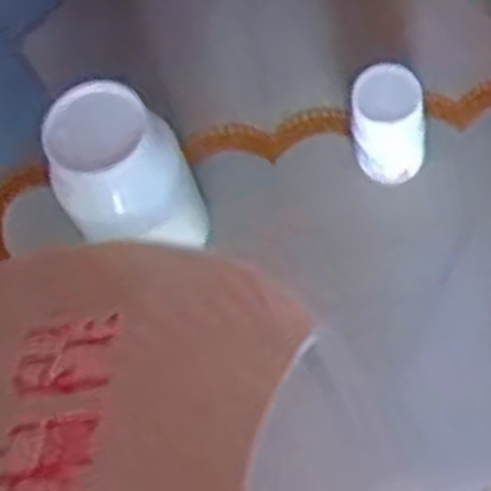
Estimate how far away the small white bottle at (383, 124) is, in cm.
47.8
